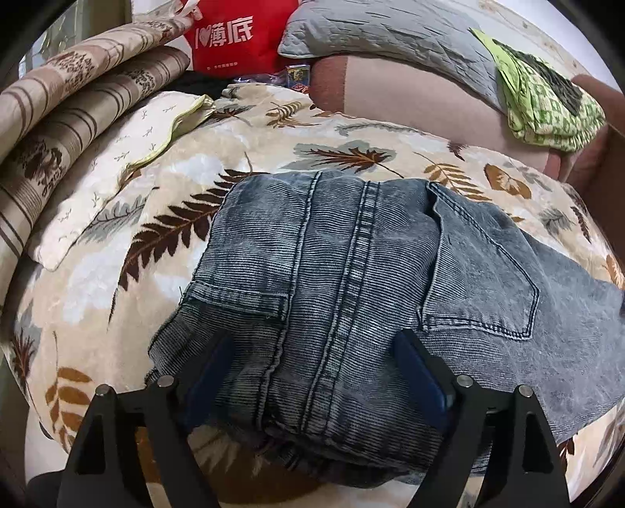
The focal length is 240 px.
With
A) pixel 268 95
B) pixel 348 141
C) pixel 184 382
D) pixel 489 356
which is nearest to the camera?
pixel 184 382

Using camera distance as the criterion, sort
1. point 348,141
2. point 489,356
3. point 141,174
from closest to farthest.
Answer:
point 489,356 < point 141,174 < point 348,141

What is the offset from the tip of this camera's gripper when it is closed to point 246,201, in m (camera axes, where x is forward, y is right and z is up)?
(0.022, -0.043, 0.081)

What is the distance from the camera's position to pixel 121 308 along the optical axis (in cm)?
11.8

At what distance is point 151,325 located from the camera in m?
0.126

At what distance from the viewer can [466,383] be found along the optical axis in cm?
6.4

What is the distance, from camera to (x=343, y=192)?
5.63 inches

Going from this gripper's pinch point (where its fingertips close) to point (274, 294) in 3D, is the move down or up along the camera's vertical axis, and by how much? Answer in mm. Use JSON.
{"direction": "up", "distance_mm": 23}

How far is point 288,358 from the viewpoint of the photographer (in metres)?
0.097

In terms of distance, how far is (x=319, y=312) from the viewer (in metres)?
0.107

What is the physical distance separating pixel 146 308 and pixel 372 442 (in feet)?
0.491

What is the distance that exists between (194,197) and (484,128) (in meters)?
0.658

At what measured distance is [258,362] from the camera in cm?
9.8

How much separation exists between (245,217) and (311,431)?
122 mm

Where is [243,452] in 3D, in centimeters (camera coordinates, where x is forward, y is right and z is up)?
(9.0, -3.3, -9.0)

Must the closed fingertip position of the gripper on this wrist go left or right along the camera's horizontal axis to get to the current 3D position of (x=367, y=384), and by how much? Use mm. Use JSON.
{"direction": "right", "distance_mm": 24}

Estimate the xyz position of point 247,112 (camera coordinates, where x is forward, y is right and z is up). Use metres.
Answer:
(0.421, -0.135, 0.335)

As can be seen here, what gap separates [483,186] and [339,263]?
323 millimetres

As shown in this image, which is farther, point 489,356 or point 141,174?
point 141,174

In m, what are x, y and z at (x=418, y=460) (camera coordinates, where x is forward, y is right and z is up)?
(0.065, 0.043, -0.076)

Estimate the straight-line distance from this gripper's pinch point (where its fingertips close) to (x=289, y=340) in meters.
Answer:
0.030

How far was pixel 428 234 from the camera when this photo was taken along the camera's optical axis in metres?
0.126

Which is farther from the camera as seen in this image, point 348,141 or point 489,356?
point 348,141

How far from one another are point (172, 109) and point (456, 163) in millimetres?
514

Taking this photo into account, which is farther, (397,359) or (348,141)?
(348,141)

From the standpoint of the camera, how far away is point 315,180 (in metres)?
0.152

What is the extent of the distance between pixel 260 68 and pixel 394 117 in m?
0.366
